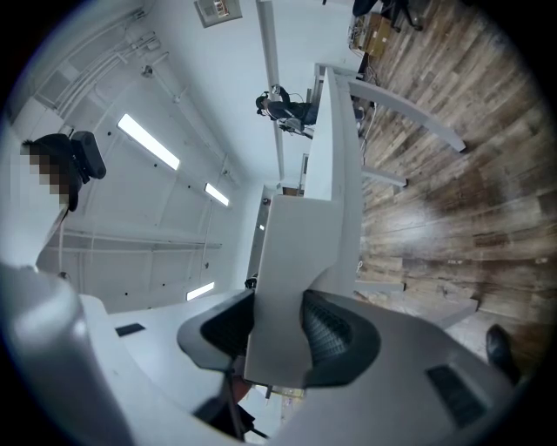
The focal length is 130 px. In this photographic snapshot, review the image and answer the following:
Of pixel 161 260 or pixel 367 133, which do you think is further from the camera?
pixel 161 260

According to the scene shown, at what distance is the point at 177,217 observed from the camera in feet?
8.43

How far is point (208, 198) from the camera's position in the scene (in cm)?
351.2

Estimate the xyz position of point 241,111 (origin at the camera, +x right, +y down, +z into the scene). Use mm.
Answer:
(-755, -2212, 2039)

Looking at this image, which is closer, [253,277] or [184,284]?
[253,277]

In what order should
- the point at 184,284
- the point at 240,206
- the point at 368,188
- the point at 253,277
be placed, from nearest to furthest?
the point at 368,188, the point at 253,277, the point at 184,284, the point at 240,206

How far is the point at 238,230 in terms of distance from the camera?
4577mm

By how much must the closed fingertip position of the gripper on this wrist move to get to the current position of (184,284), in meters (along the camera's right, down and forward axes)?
(-2.693, 1.643, 2.903)

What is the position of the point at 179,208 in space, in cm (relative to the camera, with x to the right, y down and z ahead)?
(-233.7, -36.1, 260.5)

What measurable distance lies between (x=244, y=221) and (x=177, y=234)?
2.33 meters

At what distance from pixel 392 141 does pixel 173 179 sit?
3.54 meters

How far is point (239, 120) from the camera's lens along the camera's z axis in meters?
2.26

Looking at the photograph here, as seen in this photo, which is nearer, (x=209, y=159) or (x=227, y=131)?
(x=227, y=131)

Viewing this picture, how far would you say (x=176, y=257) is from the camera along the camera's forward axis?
106.54 inches

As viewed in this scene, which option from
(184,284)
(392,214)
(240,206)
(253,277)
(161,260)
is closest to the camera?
(392,214)

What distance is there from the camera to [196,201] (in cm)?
308.5

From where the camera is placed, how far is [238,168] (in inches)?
161.40

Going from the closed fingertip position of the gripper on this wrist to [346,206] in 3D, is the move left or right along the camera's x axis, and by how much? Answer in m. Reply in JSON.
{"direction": "right", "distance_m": 0.114}

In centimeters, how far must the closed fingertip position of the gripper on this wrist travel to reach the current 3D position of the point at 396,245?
110.2

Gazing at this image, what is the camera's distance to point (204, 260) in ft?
12.57

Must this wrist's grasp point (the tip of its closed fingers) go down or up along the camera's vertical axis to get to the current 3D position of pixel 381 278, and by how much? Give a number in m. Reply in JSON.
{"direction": "down", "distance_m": 0.384}

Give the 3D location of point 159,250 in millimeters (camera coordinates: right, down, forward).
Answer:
(-2462, 538, 2095)

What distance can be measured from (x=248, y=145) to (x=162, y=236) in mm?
2906

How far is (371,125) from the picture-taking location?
117.2 cm

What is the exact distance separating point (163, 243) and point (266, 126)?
332.0 centimetres

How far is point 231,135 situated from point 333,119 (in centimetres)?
336.6

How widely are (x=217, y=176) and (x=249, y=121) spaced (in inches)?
75.83
